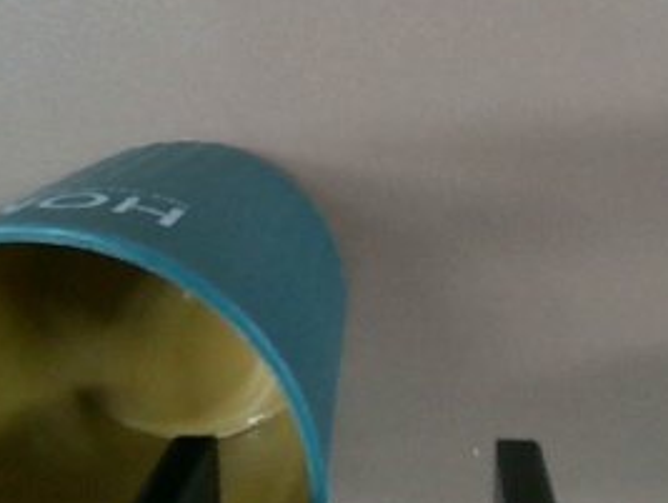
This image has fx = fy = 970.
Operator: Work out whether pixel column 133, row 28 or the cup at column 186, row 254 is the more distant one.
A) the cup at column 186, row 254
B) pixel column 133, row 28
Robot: B)
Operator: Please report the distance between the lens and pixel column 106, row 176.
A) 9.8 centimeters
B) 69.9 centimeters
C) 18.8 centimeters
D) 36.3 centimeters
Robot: C)
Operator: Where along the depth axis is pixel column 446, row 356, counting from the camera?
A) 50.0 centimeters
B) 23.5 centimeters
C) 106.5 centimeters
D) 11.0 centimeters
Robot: B)
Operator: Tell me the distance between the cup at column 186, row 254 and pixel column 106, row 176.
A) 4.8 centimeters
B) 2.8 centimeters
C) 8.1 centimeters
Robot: A)
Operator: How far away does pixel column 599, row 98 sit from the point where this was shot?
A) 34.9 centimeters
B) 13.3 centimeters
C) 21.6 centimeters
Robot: C)
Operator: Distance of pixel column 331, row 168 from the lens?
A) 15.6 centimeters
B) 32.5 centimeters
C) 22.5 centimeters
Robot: C)
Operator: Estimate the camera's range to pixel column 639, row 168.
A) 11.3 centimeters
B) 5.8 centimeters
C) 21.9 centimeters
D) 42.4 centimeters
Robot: C)
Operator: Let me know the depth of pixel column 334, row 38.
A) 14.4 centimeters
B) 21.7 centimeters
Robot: B)
